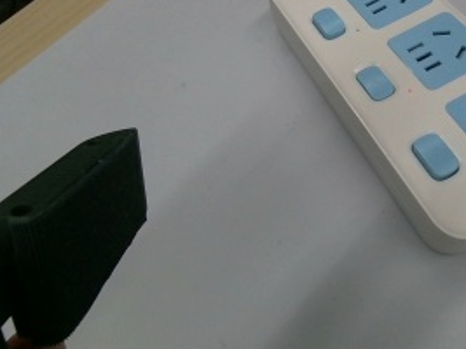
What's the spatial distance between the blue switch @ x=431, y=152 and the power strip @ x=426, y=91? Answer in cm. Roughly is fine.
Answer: 3 cm
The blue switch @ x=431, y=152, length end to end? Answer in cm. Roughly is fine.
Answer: 2 cm
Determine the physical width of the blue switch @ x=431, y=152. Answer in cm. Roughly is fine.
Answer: 1 cm
